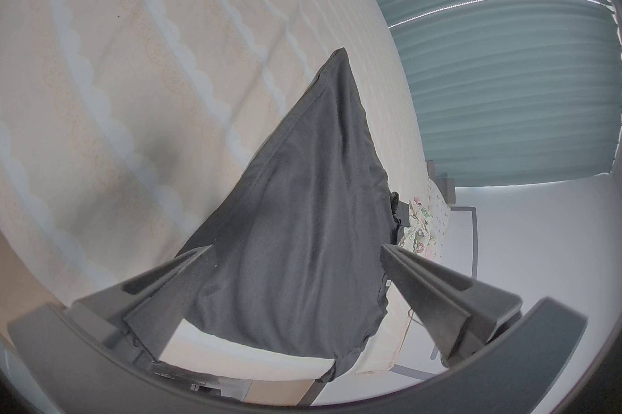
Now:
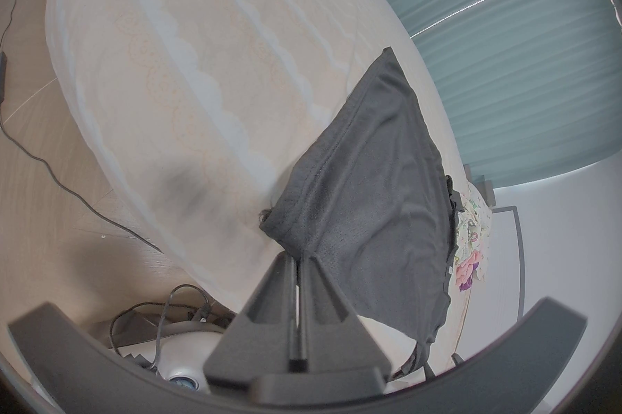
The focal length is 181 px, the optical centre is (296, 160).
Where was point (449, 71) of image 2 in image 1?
[427, 66]
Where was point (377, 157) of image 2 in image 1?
[260, 222]
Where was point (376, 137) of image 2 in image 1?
[264, 197]
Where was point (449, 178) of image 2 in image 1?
[395, 195]
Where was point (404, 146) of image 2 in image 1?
[320, 189]
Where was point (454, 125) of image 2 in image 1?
[424, 121]
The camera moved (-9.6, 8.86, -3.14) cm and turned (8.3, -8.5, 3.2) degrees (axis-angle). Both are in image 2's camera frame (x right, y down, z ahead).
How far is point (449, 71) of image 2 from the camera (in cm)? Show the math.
Match in image 1: (427, 66)
Lens distortion: too large to triangulate
Depth ~ 109.2 cm
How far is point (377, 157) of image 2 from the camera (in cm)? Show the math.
Match in image 1: (260, 222)
Lens distortion: small
With the camera's turn undone = (260, 222) rotated by (-8.3, 8.5, -3.2) degrees = (290, 253)
Disparity in y = 253 - 157 = 96 px
Pixels from centre = 253 - 160 = 93 px
Depth = (focal length * move down - pixels from centre * move ahead) / disparity = (181 * 8.86 - 93 * (-3.14)) / 96 = (1603.66 - (-292.02)) / 96 = 1895.68 / 96 = 19.7 cm
